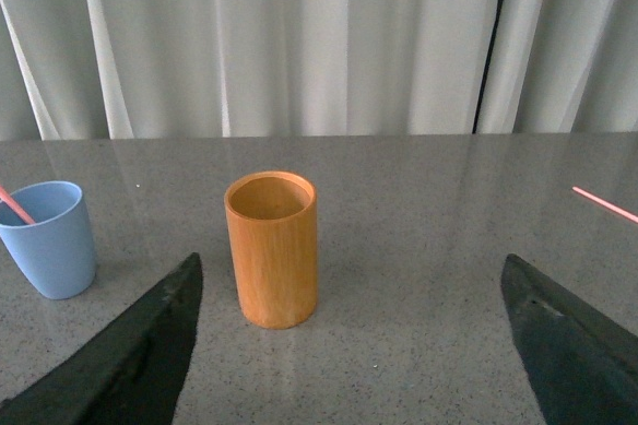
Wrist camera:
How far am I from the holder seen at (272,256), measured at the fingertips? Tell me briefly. Roughly 266mm.
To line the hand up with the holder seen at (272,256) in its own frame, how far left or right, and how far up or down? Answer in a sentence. It's 39mm to the left and 173mm down.
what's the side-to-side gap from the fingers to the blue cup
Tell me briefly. 245mm to the left.
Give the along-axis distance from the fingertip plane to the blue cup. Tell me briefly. About 229mm.
